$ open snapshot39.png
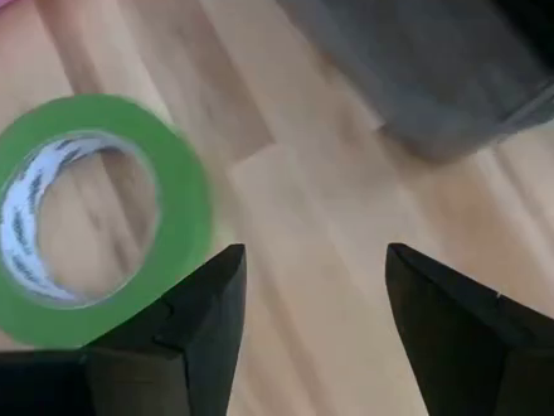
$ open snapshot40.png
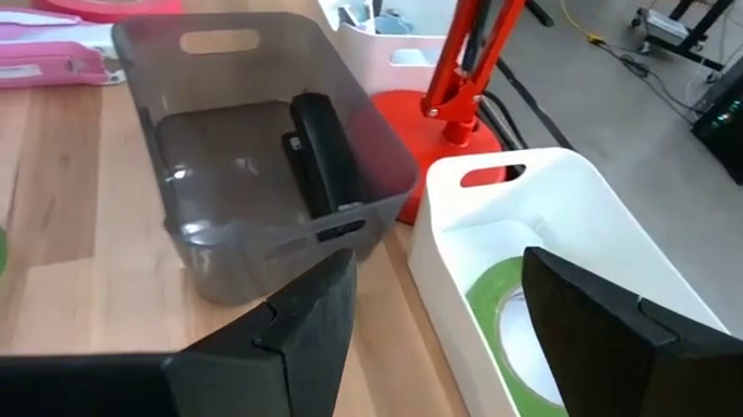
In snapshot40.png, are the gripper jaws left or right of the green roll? left
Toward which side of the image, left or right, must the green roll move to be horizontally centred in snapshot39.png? right
